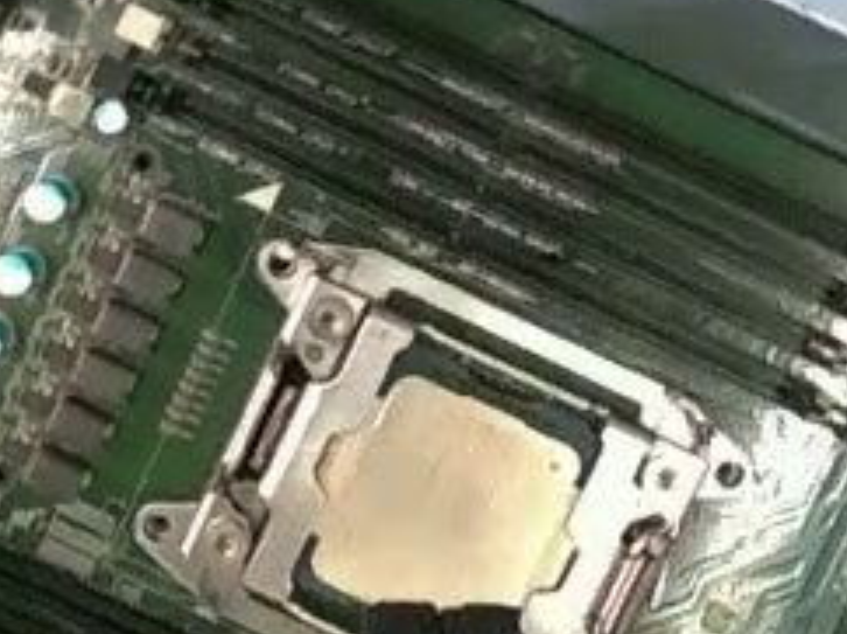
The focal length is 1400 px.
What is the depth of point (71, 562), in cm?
26.6
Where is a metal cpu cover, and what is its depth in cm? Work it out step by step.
Pixel: (432, 450)
Opposite edges: (248, 407), (646, 598)
Apparent size = sqrt((646 - 248)^2 + (598 - 407)^2) = 441 px
Real size: about 8.2 cm
Distance from the camera = focal length * real size / apparent size = 1400 * 8.2 / 441 = 26.0 cm
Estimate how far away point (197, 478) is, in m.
0.265
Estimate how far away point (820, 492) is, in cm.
26.4
